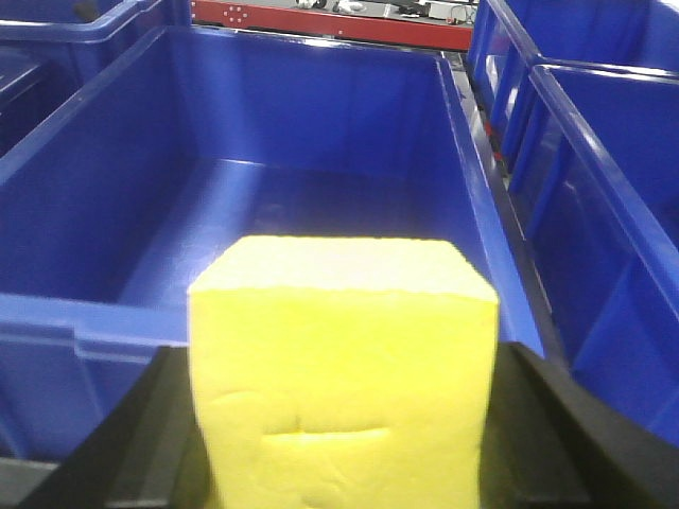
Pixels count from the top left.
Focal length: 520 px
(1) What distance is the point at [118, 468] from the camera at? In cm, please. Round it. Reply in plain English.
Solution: Looking through the camera, the point at [118, 468] is about 7 centimeters away.
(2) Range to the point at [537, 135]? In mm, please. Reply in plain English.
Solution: The point at [537, 135] has a depth from the camera of 630 millimeters.
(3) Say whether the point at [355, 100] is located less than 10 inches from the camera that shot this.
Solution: no
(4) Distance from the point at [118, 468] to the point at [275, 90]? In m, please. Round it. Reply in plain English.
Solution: A string stretched from the point at [275, 90] to the point at [118, 468] would measure 0.63 meters.
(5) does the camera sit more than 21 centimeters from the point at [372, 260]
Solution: no
